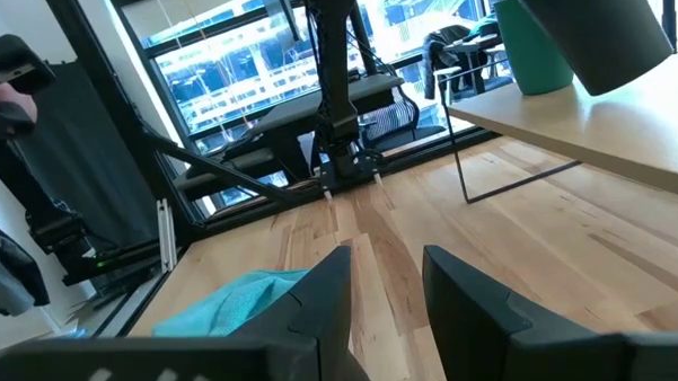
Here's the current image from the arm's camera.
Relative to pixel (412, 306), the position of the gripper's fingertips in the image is higher.
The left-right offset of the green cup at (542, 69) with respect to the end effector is 184 mm to the right.
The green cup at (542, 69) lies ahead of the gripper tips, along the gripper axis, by 310 mm.
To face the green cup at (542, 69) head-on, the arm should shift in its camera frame up.
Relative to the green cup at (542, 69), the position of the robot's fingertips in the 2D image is lower.
